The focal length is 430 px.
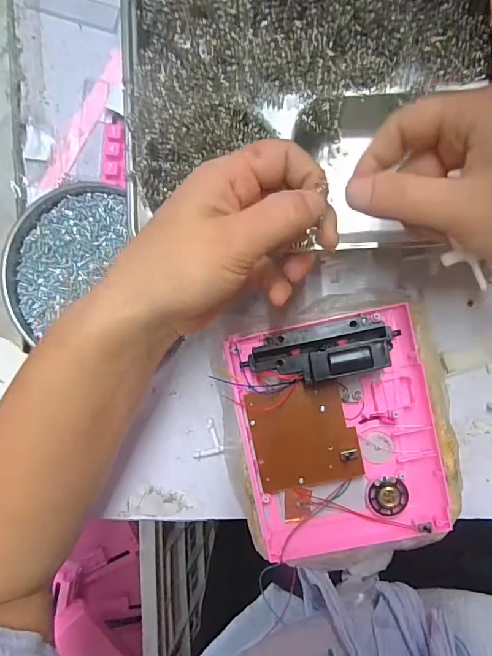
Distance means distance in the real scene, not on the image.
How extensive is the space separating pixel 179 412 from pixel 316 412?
11.8 centimetres

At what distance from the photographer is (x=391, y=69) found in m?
0.307

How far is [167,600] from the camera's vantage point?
66.7 centimetres

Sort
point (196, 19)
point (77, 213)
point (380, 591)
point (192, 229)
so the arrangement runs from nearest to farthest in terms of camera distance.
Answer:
point (192, 229) → point (380, 591) → point (196, 19) → point (77, 213)

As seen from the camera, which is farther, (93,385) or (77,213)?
(77,213)

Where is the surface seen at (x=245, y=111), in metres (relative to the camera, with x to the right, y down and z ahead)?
(0.002, -0.143, 0.314)

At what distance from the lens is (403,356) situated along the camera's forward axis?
295 millimetres

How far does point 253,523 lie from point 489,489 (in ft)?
0.618

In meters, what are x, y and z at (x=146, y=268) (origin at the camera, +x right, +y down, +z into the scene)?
(-0.046, -0.026, 0.216)

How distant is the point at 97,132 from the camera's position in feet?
1.244

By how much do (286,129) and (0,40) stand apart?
24.2 centimetres

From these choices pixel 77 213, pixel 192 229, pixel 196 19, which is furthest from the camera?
pixel 77 213

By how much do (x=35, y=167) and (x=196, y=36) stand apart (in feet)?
0.536

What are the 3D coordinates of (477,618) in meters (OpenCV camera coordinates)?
(0.151, 0.190, 0.243)

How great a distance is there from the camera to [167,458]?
1.161ft

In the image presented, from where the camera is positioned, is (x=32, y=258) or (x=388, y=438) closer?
(x=388, y=438)

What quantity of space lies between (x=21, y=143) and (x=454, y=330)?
37.2 cm

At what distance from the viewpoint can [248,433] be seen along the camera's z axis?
0.994 ft

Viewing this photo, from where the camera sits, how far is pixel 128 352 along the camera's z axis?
0.229m

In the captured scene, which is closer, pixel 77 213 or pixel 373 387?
pixel 373 387

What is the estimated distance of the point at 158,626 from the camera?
0.623m

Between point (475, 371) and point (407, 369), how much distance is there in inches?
2.72

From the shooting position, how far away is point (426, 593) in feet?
0.888
